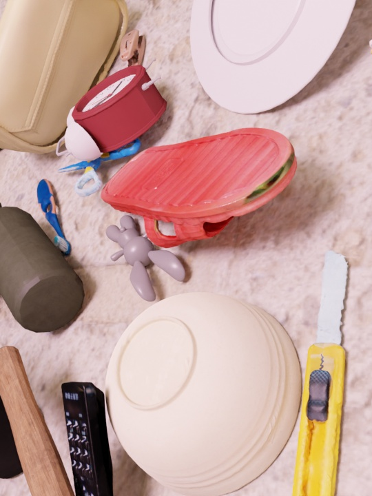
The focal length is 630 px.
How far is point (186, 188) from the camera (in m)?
0.513
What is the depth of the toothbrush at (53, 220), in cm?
70.2
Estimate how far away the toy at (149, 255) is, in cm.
57.5
